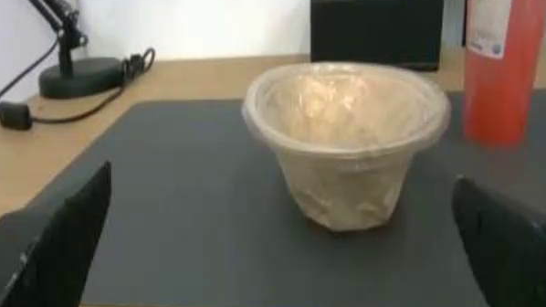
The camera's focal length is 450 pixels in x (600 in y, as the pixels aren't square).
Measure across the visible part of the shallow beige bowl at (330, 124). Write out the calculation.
Real size: about 13.5 cm
Edge pixels: (256, 78), (406, 172)
Size in the image = sqrt((406 - 256)^2 + (172 - 78)^2) = 177 px
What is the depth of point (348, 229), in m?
0.32
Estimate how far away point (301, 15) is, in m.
0.84
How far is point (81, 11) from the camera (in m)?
0.91
